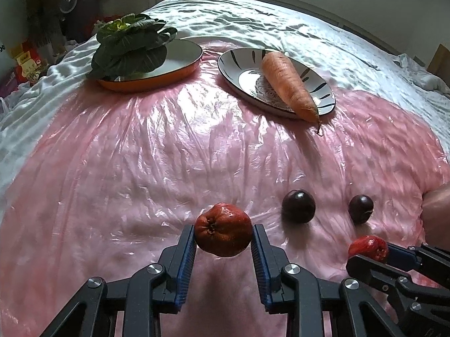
Q: Scanning the photo bottom row first and moving up, which gets encountered later, the carrot or the red-orange fruit at pixel [223, 235]?
(A) the carrot
(B) the red-orange fruit
A: A
Q: If the photo is revealed on screen with a downward wipe, which of the red-orange fruit at pixel [223, 235] or the carrot shows up first?
(A) the red-orange fruit
(B) the carrot
A: B
